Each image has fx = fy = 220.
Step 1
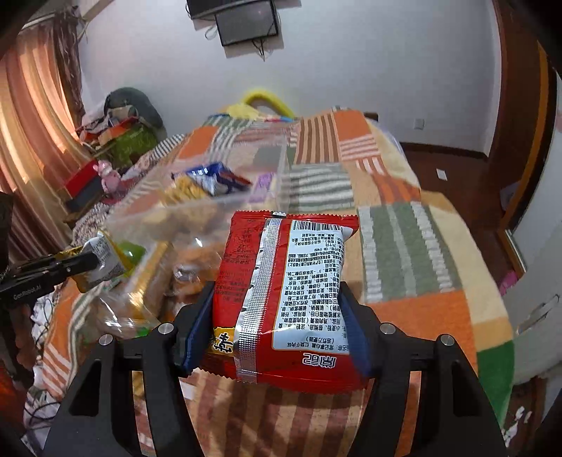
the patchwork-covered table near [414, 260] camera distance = 0.179 m.
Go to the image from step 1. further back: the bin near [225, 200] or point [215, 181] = Point [215, 181].
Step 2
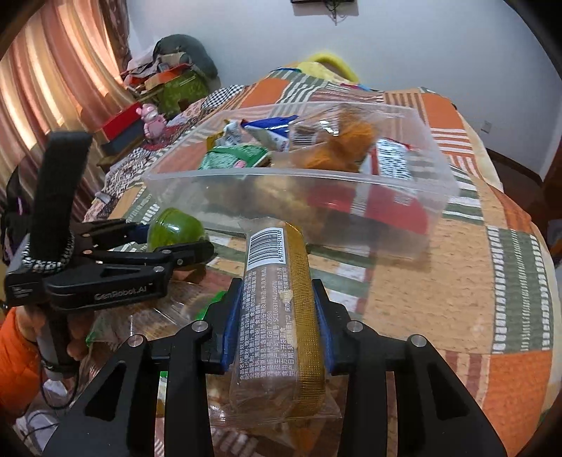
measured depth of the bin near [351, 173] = 0.115 m.
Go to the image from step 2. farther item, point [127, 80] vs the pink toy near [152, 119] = Point [127, 80].
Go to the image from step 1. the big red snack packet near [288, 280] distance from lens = 0.100 m.
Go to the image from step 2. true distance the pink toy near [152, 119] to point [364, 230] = 1.130 m.
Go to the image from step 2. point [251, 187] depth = 0.146 m.
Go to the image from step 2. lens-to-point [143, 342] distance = 0.063 m.
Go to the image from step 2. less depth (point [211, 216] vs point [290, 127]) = Point [290, 127].
